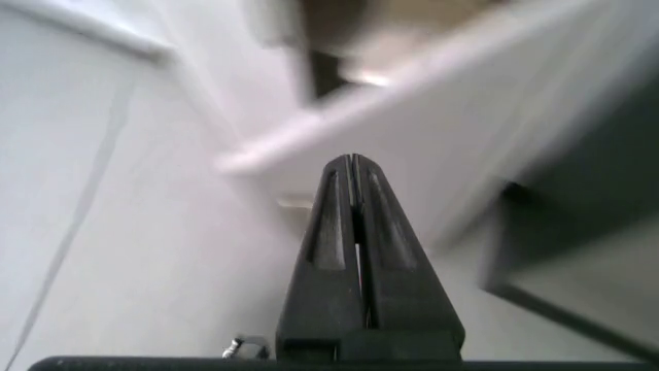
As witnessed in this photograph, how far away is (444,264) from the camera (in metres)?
0.862

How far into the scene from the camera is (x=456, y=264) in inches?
33.96
